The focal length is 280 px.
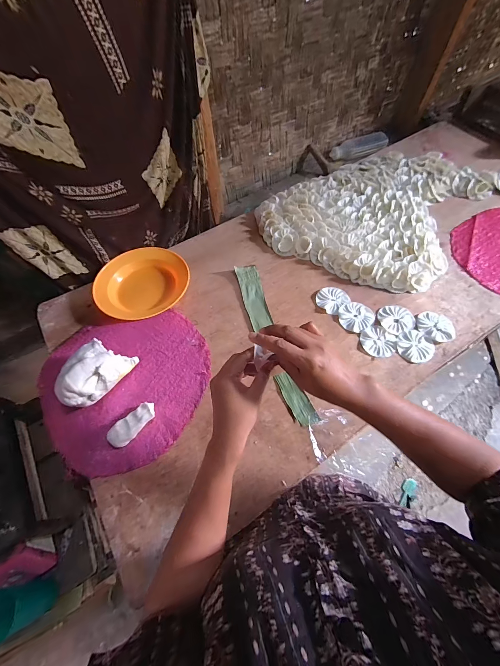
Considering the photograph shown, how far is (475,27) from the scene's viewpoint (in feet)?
3.136

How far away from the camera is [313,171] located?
103.8 centimetres

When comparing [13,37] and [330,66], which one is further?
[330,66]

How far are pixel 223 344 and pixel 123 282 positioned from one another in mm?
296

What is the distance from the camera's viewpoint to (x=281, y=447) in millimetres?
514

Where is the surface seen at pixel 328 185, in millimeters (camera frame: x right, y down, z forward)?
(236, -439, 831)

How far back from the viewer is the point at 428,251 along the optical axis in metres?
0.681

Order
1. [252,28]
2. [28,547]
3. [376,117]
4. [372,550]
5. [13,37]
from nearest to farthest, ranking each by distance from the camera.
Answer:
[372,550] → [13,37] → [28,547] → [252,28] → [376,117]

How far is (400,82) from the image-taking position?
0.990 m

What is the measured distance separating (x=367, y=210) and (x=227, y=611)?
0.856 metres

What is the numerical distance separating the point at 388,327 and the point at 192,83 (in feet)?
2.095

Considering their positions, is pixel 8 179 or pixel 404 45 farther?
pixel 404 45

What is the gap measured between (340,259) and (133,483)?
0.651m

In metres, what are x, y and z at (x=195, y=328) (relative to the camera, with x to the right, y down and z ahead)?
(-0.123, -0.009, 0.639)

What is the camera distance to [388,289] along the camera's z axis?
67.0 cm

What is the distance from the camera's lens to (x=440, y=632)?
6.93 inches

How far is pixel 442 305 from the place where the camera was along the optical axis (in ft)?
2.132

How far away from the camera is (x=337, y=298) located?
2.194 ft

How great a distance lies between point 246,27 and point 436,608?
102.6cm

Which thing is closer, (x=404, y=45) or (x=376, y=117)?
(x=404, y=45)

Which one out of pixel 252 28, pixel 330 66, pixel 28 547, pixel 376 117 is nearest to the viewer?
pixel 28 547

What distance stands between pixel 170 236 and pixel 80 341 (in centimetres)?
35.6

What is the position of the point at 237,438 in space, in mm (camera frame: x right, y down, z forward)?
(-15, 135, 359)
